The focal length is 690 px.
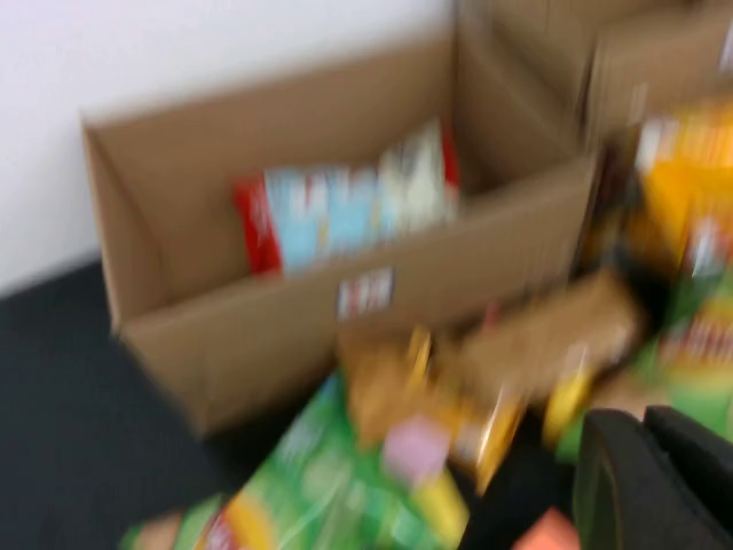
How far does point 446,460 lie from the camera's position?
0.447 metres

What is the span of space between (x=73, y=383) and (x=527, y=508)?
34.8 cm

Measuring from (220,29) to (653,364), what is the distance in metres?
0.395

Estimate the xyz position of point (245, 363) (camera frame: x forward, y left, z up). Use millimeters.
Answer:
(445, 75, -51)

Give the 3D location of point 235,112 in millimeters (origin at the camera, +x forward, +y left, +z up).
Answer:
(545, 99, 135)

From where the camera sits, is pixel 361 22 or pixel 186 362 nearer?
pixel 186 362

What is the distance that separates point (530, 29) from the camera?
53.3cm

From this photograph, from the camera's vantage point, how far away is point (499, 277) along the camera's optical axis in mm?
495

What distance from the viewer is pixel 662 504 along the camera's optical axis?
81 millimetres

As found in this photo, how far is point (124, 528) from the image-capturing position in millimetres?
466

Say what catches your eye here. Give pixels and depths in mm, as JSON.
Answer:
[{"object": "green bag", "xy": [309, 481], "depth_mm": 384}]

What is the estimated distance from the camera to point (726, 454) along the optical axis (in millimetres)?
93

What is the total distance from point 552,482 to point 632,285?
0.556 feet

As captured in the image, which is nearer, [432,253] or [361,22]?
[432,253]

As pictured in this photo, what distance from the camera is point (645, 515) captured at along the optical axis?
0.078 meters

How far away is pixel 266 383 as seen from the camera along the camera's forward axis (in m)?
0.476

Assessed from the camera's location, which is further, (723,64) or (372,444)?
(723,64)

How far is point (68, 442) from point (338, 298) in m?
0.241
